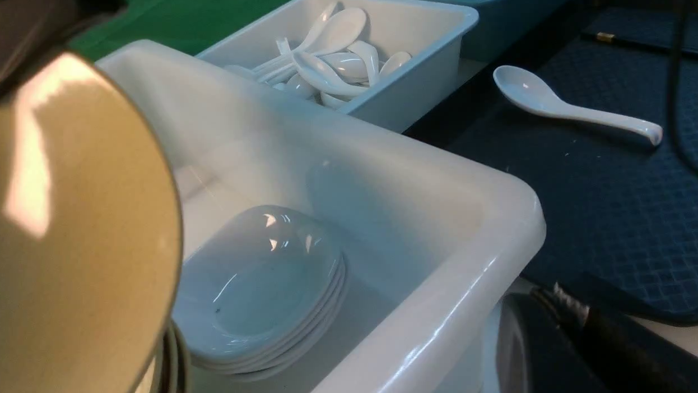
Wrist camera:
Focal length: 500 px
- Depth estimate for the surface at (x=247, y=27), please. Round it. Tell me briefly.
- I'd say 26 inches.
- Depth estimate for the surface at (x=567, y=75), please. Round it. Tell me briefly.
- I'd say 21 inches.
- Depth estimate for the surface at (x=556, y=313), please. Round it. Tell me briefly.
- I'd say 4 inches.
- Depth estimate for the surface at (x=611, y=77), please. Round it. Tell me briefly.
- I'd say 20 inches.
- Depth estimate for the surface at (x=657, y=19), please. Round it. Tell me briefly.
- I'd say 22 inches.
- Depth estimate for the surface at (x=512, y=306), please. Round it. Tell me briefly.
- I'd say 4 inches.
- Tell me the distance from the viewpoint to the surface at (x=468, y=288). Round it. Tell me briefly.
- Close to 8 inches.
